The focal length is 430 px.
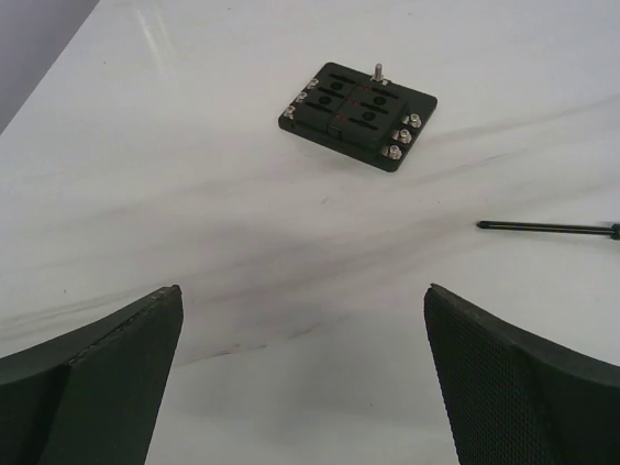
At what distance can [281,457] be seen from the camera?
18.2 centimetres

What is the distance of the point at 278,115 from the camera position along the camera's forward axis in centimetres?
29.0

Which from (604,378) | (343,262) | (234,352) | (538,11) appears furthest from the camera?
(538,11)

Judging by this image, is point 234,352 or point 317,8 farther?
point 317,8

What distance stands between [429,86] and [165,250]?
0.678 feet

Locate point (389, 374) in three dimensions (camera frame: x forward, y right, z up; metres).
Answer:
(0.199, 0.037, -0.066)

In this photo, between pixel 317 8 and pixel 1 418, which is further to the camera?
pixel 317 8

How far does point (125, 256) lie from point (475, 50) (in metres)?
0.28

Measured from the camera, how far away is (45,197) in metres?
0.26

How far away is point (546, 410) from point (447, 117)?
244 millimetres

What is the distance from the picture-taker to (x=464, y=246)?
0.23 metres

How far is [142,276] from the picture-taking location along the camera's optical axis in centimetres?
23.0

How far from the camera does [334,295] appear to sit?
221mm

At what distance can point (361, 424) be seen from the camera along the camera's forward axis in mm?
188

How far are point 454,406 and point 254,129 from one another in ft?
0.71

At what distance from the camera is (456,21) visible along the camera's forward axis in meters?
0.34

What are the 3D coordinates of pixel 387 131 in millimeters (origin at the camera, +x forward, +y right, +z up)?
(258, 46, 60)

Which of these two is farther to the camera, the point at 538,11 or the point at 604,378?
the point at 538,11

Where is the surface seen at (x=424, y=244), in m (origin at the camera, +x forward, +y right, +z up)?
(0.234, 0.062, -0.007)

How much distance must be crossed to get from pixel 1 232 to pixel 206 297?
136 millimetres

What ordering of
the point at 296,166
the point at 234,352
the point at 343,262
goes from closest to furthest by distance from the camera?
the point at 234,352 → the point at 343,262 → the point at 296,166

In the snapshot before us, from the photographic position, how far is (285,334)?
210 millimetres

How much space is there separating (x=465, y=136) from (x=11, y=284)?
0.919 feet
